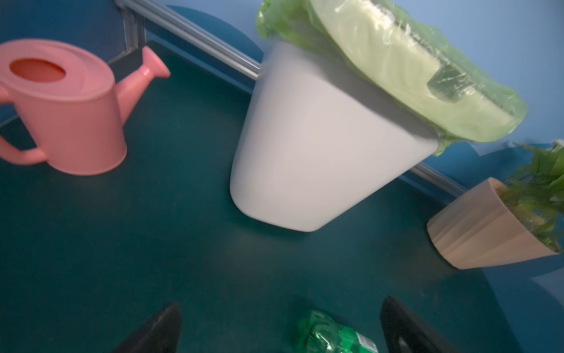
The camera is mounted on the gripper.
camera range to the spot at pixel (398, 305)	0.080 m
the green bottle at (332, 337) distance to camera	0.239 m
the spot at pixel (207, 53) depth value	0.518 m
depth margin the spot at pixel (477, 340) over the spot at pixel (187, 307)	0.203 m
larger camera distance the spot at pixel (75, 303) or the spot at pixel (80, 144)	The spot at pixel (80, 144)
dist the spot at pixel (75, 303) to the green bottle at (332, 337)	0.295 m
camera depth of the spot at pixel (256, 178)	0.274 m
